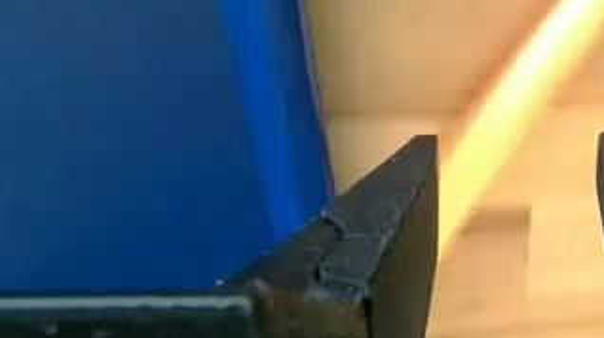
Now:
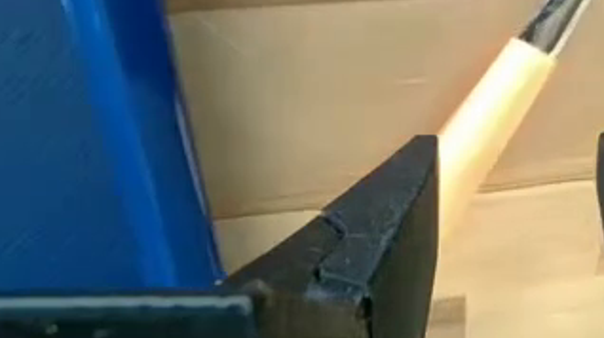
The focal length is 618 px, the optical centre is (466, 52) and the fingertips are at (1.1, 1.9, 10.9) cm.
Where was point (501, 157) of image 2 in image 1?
[576, 77]
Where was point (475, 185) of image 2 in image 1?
[552, 98]
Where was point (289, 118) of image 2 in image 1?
[392, 35]
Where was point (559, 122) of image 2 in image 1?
out of view
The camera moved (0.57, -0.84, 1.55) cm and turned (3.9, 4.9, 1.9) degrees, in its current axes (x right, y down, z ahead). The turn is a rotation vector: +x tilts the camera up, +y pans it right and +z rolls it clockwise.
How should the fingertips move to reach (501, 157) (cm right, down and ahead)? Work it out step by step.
Same point in image 1: (576, 77)
Lens distortion: small
Without the rotation = (576, 77) rotated by (-3.9, -4.9, -1.9) degrees = (524, 116)
Parallax in y = 116 - 157 = -41 px
Pixels from centre = 116 - 52 = 64 px
Depth = (focal length * move down - pixels from centre * move ahead) / parallax = (618 * (-0.84) - 64 * 1.55) / (-41) = (-519.12 - 99.2) / (-41) = -618.32 / (-41) = 15.1 cm
Right of the camera = (x - centre x) * depth / focal length = (501 - 466) * 15.1 / 618 = 0.9 cm
Down from the camera = (y - centre y) * depth / focal length = (157 - 52) * 15.1 / 618 = 2.6 cm
From the fingertips = (right, down, depth) - fingertips = (0.9, 2.6, 15.1) - (1.1, 1.9, 10.9) = (-0.2, 0.7, 4.2) cm
Between the fingers? no
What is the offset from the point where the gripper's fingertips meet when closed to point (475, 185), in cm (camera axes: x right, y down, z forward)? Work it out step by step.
Same point in image 1: (552, 98)
Lens distortion: small
Without the rotation = (552, 98) rotated by (-3.9, -4.9, -1.9) degrees = (501, 138)
Parallax in y = 138 - 185 = -47 px
Pixels from centre = 138 - 52 = 86 px
Depth = (focal length * move down - pixels from centre * move ahead) / parallax = (618 * (-0.84) - 86 * 1.55) / (-47) = (-519.12 - 133.3) / (-47) = -652.42 / (-47) = 13.9 cm
Right of the camera = (x - centre x) * depth / focal length = (475 - 466) * 13.9 / 618 = 0.2 cm
Down from the camera = (y - centre y) * depth / focal length = (185 - 52) * 13.9 / 618 = 3.0 cm
From the fingertips = (right, down, depth) - fingertips = (0.2, 3.0, 13.9) - (1.1, 1.9, 10.9) = (-0.9, 1.1, 3.0) cm
Between the fingers? no
